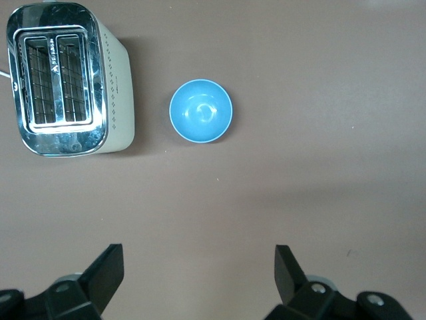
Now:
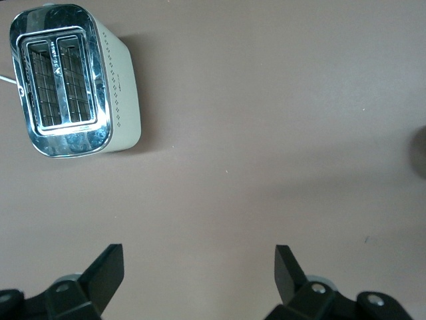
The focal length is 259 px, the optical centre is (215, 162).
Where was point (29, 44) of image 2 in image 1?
[27, 39]
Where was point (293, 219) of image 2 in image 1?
[280, 230]
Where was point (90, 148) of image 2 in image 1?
[84, 149]
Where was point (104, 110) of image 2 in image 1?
[100, 111]
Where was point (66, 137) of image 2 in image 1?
[59, 136]
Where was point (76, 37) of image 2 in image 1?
[76, 36]
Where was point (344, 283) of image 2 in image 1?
hidden
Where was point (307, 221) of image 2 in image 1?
[294, 232]
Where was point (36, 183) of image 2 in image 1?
[20, 180]
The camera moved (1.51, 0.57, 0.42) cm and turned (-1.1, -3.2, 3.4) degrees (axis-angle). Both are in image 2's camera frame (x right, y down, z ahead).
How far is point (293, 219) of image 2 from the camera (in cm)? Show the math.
Same point in image 1: (280, 230)
Lens distortion: small
With the camera's turn undone = (280, 230) rotated by (1.1, 3.2, -3.4) degrees = (299, 221)
Disparity in x = 299 − 293 = 6 px, too small to triangulate
Depth ≈ 61.9 cm
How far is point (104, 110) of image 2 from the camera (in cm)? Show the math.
Same point in image 1: (100, 111)
Lens distortion: small
With the camera's turn undone = (100, 111) rotated by (1.1, 3.2, -3.4) degrees = (114, 113)
Disparity in x = 114 − 104 = 10 px
Pixels from centre = 114 − 215 = -101 px
Depth = (focal length × move right − pixels from centre × move ahead) / disparity = (259 × 1.51 − (-101) × 0.42) / 10 = (391.09 − (-42.42)) / 10 = 433.51 / 10 = 43.4 cm
